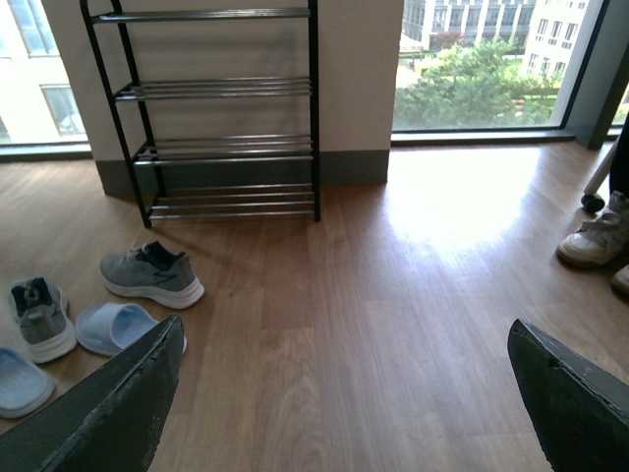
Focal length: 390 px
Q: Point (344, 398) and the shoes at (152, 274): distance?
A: approx. 0.472 meters
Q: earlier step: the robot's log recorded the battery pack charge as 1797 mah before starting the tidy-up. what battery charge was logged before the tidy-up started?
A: the logged charge was 1797 mah.
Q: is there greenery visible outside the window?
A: yes, there is
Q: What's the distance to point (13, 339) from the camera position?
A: approx. 0.774 meters
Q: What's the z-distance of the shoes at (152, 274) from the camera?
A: approx. 0.831 meters
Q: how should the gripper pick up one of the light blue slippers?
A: pinch it gently by the strap or side edge so the soft material doesn't get squashed.
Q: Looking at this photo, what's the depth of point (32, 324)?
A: approx. 0.703 meters
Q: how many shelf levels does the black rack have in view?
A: four levels
